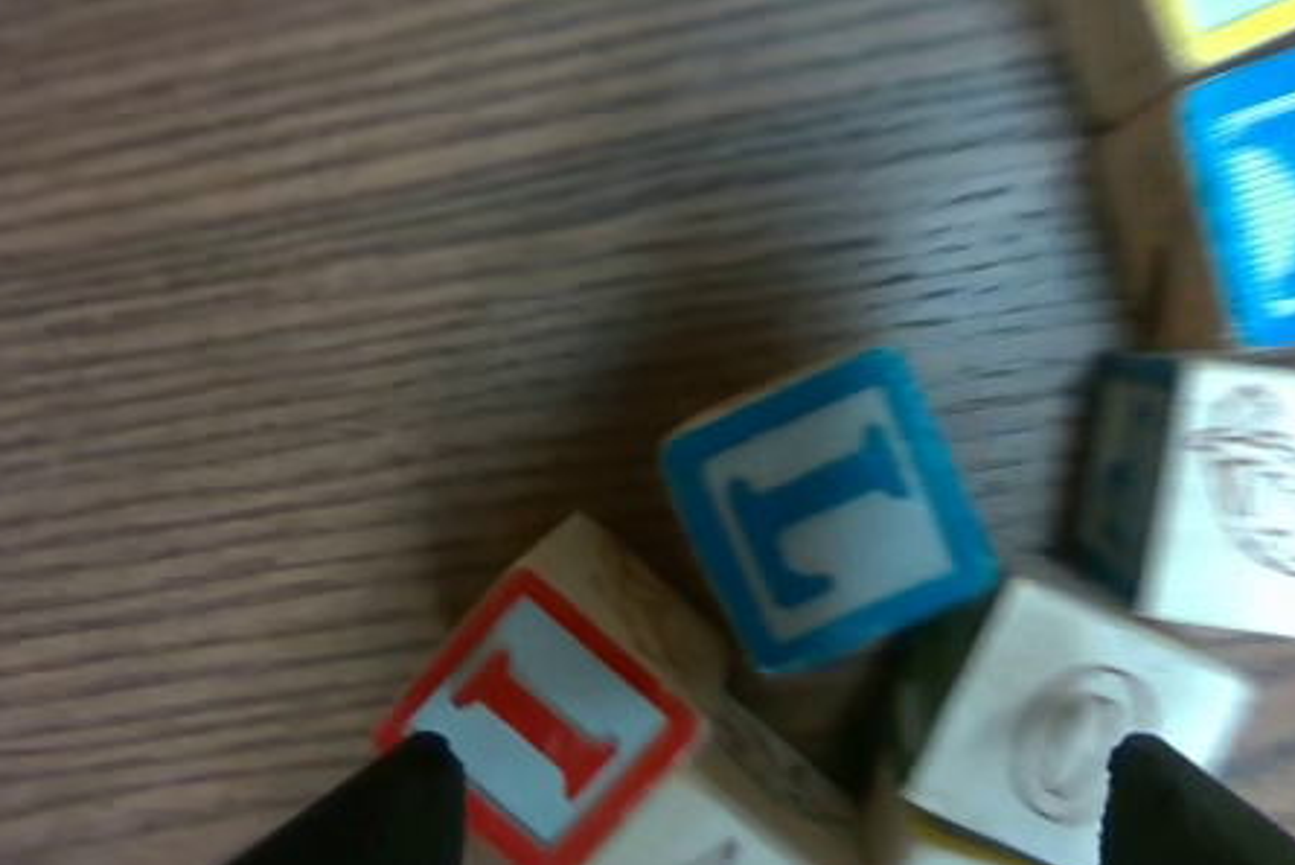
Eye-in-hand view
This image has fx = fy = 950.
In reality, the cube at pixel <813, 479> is 3.0 cm wide.
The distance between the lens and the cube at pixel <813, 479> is 10.4 cm.
